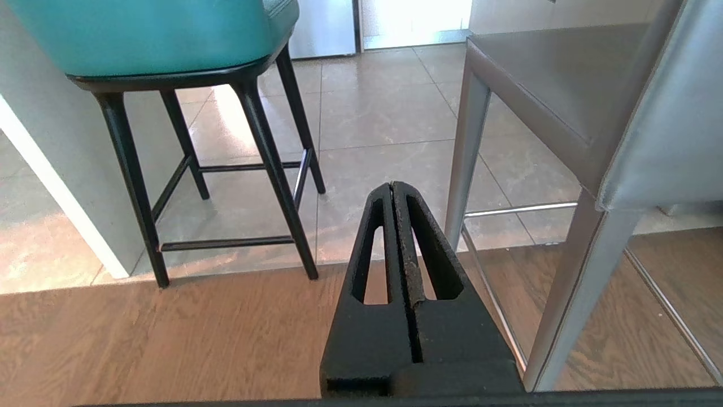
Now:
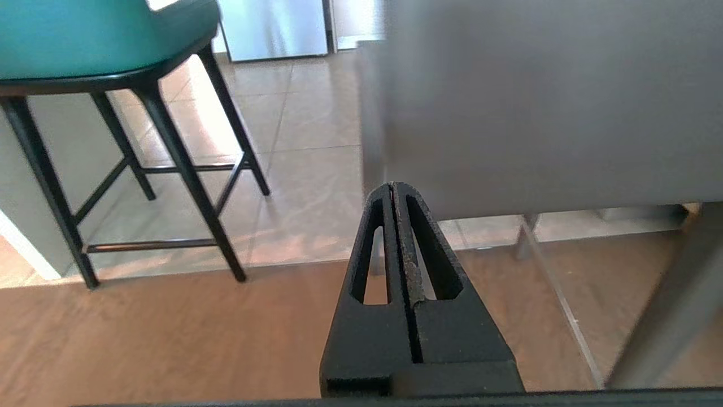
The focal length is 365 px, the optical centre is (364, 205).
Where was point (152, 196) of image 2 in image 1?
[206, 196]
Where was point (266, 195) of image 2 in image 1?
[322, 194]
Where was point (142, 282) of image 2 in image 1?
[212, 281]
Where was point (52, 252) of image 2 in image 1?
[121, 250]
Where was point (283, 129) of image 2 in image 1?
[325, 128]
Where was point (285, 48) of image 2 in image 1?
[314, 48]
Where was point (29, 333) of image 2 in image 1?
[108, 332]
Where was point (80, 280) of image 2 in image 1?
[150, 279]
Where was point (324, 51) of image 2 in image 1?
[352, 51]
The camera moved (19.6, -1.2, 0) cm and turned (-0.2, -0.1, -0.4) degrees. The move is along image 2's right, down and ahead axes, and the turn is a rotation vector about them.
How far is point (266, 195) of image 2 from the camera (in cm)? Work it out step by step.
Match in image 1: (322, 194)
Lens distortion: small
Corrected for the turn = (322, 194) rotated by (0.2, 0.1, 0.4) degrees = (323, 192)
Disparity in x = 323 − 266 = 57 px
Pixels from centre = 323 − 364 = -41 px
Depth = (focal length × move right − pixels from centre × move ahead) / disparity = (365 × 19.6 − (-41) × 0) / 57 = (7154 − 0) / 57 = 7154 / 57 = 125.5 cm
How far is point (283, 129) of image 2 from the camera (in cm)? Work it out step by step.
Match in image 1: (325, 128)
Lens distortion: small
Corrected for the turn = (325, 128) rotated by (0.2, 0.1, 0.4) degrees = (326, 126)
Disparity in x = 326 − 283 = 43 px
Pixels from centre = 326 − 364 = -38 px
Depth = (focal length × move right − pixels from centre × move ahead) / disparity = (365 × 19.6 − (-38) × 0) / 43 = (7154 − 0) / 43 = 7154 / 43 = 166.4 cm
